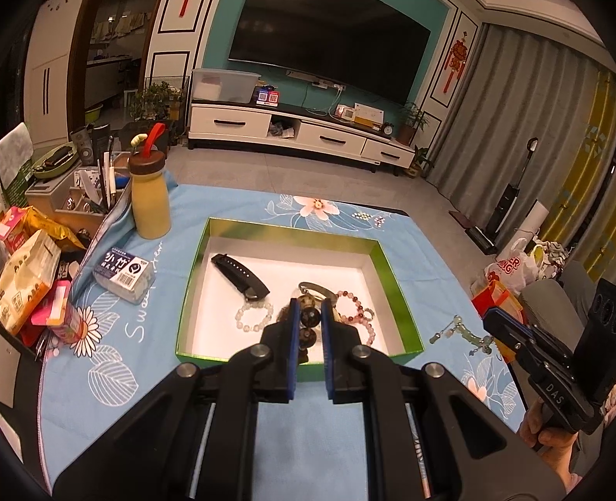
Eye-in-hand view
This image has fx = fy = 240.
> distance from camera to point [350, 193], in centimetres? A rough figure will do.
168 cm
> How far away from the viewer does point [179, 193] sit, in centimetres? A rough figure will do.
45 cm
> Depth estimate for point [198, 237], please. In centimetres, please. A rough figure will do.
38 cm
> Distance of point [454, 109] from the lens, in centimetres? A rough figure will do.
199 cm
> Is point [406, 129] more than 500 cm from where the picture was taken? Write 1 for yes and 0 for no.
0
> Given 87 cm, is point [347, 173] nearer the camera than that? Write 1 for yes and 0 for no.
0
